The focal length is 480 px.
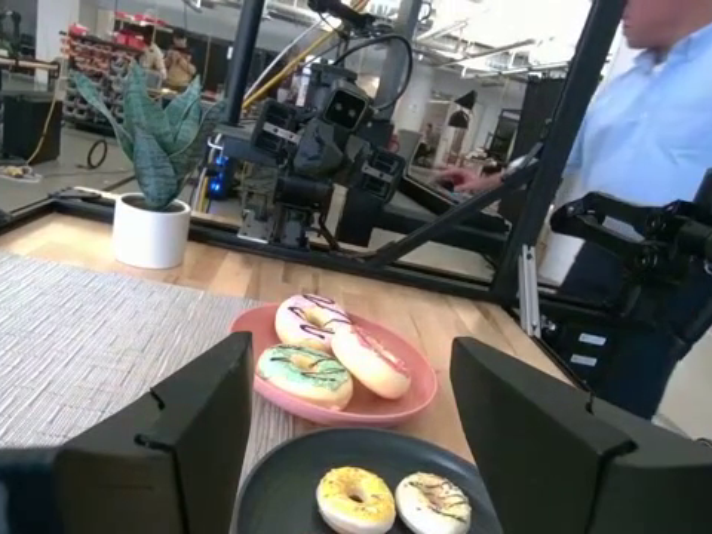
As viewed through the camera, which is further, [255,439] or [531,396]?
[255,439]

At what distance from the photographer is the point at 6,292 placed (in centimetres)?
41.9

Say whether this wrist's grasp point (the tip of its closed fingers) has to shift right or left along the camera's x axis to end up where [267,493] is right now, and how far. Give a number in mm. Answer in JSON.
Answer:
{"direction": "left", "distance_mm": 53}

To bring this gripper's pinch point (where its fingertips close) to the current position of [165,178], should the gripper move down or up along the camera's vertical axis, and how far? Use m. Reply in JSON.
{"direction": "up", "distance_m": 0.128}

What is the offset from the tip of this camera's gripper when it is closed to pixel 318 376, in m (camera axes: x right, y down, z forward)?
(-0.032, 0.067, 0.272)

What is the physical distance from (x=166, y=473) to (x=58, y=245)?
0.60 meters

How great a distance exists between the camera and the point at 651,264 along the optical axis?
782 millimetres

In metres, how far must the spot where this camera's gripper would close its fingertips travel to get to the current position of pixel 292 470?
0.22

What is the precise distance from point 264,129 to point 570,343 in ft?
1.97

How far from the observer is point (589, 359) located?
0.84m

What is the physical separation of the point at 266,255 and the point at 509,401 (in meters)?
0.65

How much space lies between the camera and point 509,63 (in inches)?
154.18

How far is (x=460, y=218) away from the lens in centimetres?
76.9

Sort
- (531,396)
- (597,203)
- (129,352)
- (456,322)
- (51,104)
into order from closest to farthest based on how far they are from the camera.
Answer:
(531,396), (129,352), (456,322), (597,203), (51,104)

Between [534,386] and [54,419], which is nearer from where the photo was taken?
[534,386]

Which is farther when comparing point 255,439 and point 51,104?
point 51,104

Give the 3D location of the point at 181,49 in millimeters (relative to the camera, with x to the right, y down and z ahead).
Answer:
(-1408, -1751, 3758)

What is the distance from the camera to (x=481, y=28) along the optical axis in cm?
390.0

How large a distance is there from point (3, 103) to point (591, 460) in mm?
3898

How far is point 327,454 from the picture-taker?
313 millimetres

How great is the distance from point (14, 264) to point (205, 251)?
246 mm

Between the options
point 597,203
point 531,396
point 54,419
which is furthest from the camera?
point 597,203

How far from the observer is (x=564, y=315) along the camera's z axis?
0.80 meters

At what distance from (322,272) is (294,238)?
0.08 m

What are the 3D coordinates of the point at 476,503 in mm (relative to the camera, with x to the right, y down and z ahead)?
(77, 153, 314)

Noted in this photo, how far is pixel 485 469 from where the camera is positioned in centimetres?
9.3

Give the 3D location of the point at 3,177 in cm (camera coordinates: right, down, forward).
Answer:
(-218.9, -55.9, 278.9)
